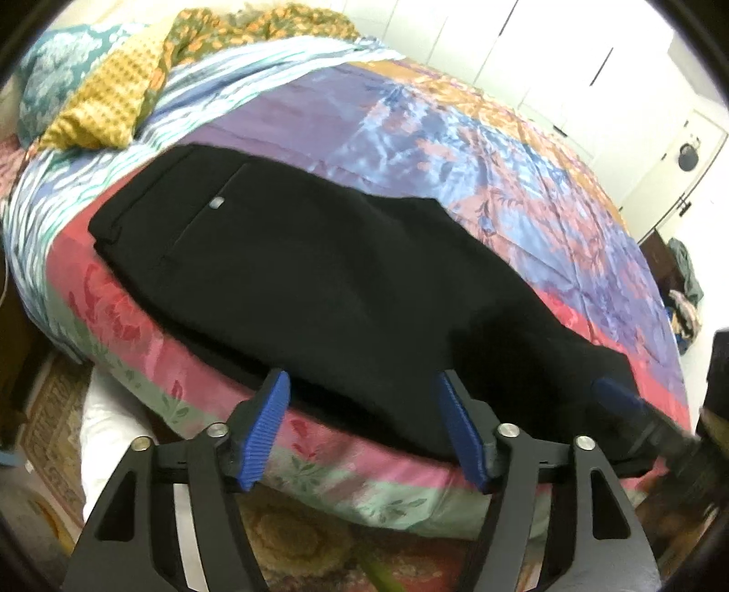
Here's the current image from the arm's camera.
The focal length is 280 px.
In camera coordinates, the spot at pixel 153,402 has a depth of 156 millimetres.
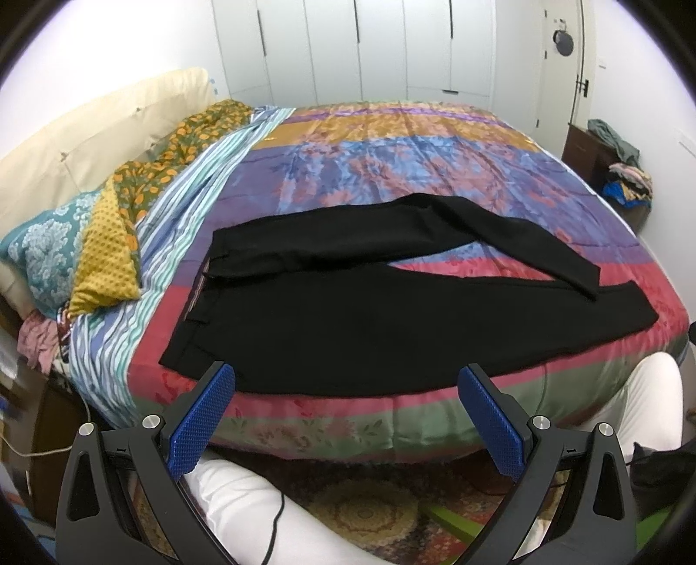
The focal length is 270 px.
In camera coordinates, the spot at pixel 242,111 has a depth of 1260 millimetres.
